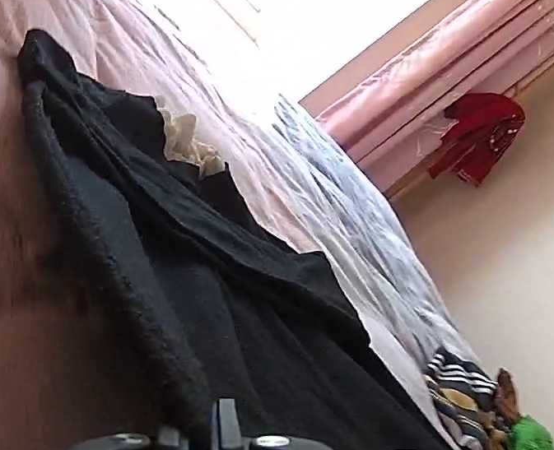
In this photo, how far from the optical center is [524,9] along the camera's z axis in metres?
2.333

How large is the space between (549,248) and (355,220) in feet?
4.381

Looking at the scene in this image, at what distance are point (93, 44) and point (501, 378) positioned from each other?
0.936 meters

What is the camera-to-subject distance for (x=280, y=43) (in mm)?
2778

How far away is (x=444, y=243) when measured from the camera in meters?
2.597

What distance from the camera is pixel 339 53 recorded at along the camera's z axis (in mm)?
2485

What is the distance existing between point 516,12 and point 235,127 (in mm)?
1909

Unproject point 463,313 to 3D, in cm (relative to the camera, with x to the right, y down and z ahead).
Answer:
(75.6, 34.4, 238.5)

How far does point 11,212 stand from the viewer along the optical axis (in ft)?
0.991

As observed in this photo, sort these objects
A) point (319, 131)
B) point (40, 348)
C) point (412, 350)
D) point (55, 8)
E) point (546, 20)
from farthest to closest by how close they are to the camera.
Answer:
point (546, 20), point (319, 131), point (412, 350), point (55, 8), point (40, 348)

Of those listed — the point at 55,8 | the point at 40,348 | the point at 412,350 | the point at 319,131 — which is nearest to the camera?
the point at 40,348

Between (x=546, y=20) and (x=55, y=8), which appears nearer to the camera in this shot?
(x=55, y=8)

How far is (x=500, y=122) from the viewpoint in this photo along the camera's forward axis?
257.1 cm

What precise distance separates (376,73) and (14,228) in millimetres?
2294

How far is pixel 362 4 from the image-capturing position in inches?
101.74

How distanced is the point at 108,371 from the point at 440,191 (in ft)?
8.531

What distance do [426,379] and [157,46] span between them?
2.214 feet

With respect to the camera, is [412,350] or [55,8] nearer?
[55,8]

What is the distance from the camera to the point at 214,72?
108.4 cm

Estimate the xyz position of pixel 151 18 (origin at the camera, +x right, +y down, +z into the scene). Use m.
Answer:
(-0.195, -0.334, 0.934)

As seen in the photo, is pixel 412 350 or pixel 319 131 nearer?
pixel 412 350

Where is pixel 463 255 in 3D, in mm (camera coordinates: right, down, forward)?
(789, 120, 2516)

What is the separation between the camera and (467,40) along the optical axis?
2352mm
